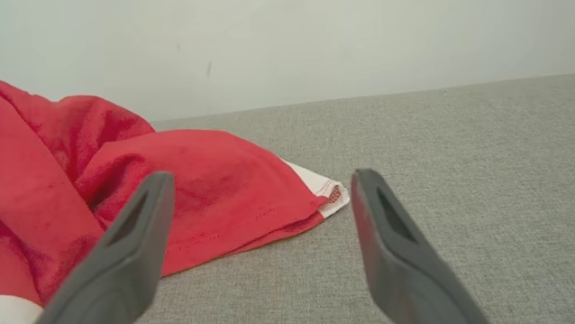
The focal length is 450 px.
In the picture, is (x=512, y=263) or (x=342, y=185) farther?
(x=342, y=185)

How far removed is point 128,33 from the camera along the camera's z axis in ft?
1.872

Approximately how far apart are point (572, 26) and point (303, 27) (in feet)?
1.096

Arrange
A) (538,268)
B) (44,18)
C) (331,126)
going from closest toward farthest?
(538,268) < (331,126) < (44,18)

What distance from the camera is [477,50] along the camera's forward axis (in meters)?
0.567

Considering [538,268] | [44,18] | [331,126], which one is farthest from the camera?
[44,18]

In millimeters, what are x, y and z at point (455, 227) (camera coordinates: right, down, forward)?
(94, 37, 248)

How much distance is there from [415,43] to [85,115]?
0.434m

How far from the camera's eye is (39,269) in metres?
0.200

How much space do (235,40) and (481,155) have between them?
36.5cm

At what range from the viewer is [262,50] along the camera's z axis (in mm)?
577

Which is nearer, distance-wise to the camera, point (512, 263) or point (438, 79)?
point (512, 263)

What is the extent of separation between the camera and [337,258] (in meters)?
0.239

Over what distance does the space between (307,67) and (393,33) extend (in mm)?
115

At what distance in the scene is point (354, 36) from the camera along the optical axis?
0.564m

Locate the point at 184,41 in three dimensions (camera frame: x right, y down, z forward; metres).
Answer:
(-0.134, -0.157, 0.574)

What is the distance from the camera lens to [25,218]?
19.9 cm

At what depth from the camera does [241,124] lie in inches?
15.97

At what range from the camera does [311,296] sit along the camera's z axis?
0.717ft

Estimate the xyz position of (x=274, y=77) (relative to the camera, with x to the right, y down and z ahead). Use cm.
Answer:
(-1.7, -11.4, 59.3)

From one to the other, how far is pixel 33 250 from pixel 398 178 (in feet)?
0.708

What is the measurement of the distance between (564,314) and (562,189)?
3.87 inches

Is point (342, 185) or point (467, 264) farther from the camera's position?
point (342, 185)
